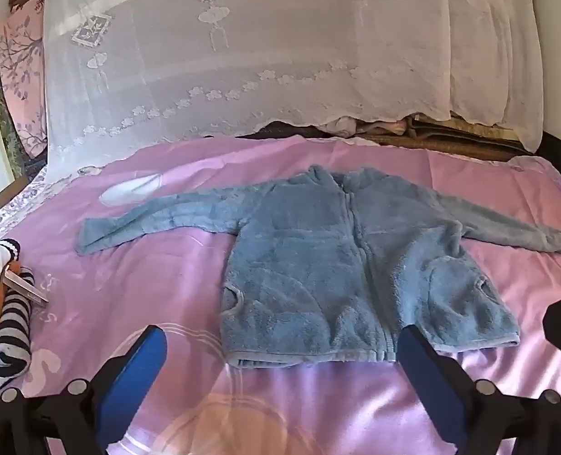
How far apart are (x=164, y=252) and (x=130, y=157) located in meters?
0.605

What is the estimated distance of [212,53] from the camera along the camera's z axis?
73.7 cm

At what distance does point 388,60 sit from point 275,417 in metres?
0.857

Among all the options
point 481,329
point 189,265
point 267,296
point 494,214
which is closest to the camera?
point 481,329

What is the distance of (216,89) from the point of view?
80.2 cm

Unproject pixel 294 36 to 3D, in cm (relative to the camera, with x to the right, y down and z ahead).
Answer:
(3.9, -57.2, 70.0)

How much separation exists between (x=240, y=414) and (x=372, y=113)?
0.820 m

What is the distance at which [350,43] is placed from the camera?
2.219 feet

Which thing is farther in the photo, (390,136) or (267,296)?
(390,136)

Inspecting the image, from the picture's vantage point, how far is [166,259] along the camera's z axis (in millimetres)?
353

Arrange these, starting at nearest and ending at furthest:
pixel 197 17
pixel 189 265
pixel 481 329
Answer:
pixel 481 329
pixel 189 265
pixel 197 17

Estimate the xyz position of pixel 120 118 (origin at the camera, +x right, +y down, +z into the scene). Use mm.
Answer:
(-553, -392, 821)

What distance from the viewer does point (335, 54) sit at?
0.705 metres

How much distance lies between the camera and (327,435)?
6.45 inches

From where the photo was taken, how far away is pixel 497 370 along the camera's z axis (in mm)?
173

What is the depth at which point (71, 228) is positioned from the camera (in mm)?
466

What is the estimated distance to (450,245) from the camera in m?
0.328

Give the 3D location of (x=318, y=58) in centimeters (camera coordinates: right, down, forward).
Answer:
(11.0, -50.3, 72.4)

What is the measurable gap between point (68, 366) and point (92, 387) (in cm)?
25.1

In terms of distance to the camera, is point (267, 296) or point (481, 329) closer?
point (481, 329)

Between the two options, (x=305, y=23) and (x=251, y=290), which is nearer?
(x=251, y=290)

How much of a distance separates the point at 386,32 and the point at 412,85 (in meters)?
0.177

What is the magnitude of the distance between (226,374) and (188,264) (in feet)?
0.536
